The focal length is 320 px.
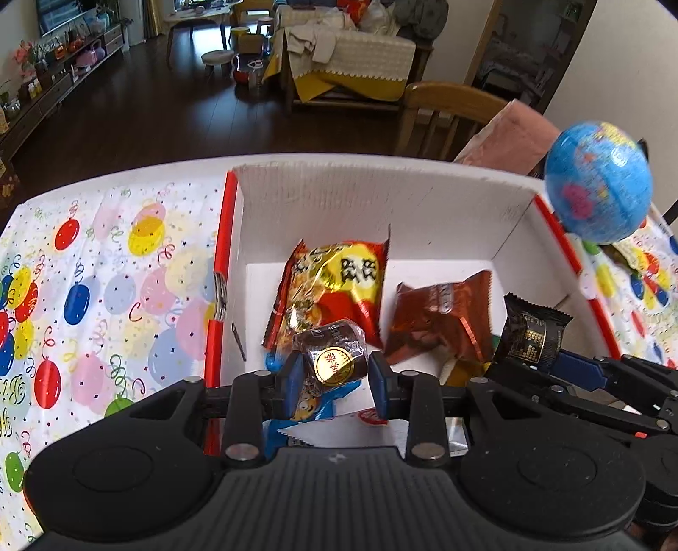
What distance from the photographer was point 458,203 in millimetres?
261

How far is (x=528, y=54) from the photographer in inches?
95.14

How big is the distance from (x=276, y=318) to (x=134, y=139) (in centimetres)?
196.8

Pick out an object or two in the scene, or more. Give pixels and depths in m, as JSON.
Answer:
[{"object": "wooden chair", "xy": [448, 110], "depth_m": 0.612}, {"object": "blue globe", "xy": [598, 186], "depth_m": 0.209}, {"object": "gold label", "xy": [334, 360], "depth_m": 0.146}, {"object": "red-and-yellow snack bag", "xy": [334, 284], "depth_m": 0.220}, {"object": "brown packet", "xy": [440, 318], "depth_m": 0.216}, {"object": "black snack packet", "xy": [529, 334], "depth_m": 0.167}]

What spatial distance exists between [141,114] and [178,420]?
238.8 centimetres

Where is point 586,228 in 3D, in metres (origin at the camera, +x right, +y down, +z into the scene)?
(0.258, -0.056, 0.247)

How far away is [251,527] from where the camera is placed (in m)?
0.040

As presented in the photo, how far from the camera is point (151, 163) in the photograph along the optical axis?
1.415m

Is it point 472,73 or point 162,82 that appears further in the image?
point 162,82

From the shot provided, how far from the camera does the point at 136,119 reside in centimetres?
163.0

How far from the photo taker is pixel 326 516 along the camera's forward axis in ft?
0.143

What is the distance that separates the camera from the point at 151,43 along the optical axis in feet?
8.483

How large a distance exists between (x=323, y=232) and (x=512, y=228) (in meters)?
0.198

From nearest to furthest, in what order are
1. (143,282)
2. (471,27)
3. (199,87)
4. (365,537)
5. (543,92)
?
1. (365,537)
2. (143,282)
3. (471,27)
4. (199,87)
5. (543,92)

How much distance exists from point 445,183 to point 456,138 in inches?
24.32

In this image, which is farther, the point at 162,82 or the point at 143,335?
the point at 162,82

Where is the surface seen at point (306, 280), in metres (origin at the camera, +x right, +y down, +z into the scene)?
(-0.021, -0.001, 0.228)

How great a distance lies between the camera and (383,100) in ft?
5.371
